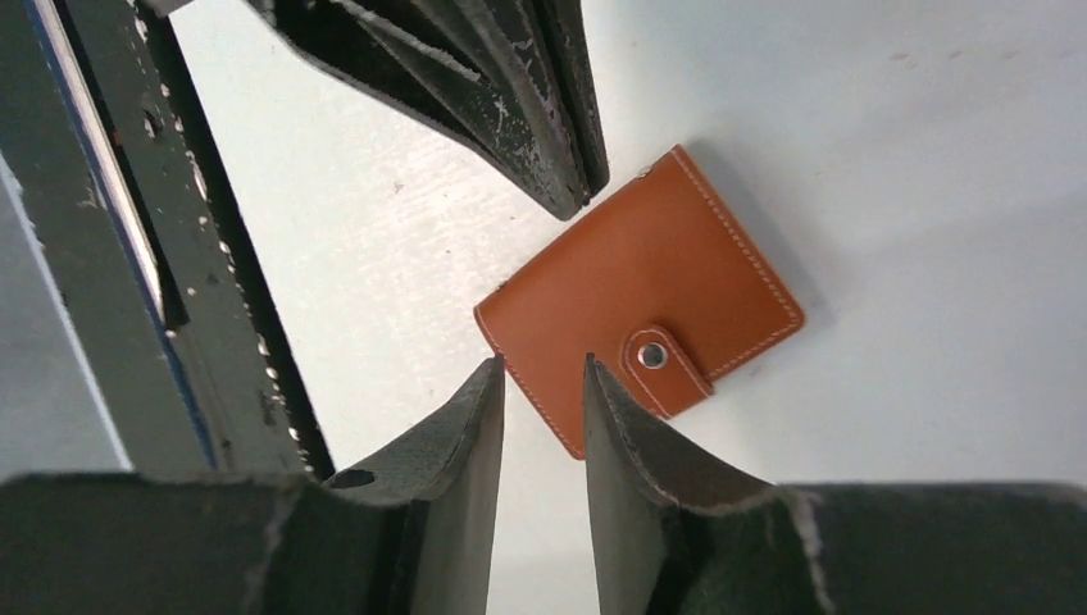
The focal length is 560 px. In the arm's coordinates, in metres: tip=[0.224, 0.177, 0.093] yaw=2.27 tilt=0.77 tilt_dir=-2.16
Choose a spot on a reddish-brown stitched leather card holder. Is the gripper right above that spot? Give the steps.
Reddish-brown stitched leather card holder: at (650, 291)
Going straight down, the gripper lands at: (589, 325)
Offset right in the image ~ 0.023 m
Offset up in the image ~ 0.015 m
Image right, in the arm's axes = (cos(yaw), sin(yaw)) = (cos(2.27), sin(2.27)) = (-0.644, 0.765)
Image up, in the arm's axes = (-sin(yaw), cos(yaw)) = (-0.765, -0.644)
Move = offset right * image right + offset up * image up = 0.023 * (-0.644, 0.765) + 0.015 * (-0.765, -0.644) = (-0.026, 0.008) m
Goal = tip + move = (0.224, 0.177) + (-0.026, 0.008) = (0.198, 0.185) m
Length of the move = sqrt((-0.026)**2 + 0.008**2) = 0.027 m
Lined up (within 0.02 m)? 0.027 >= 0.02, so no
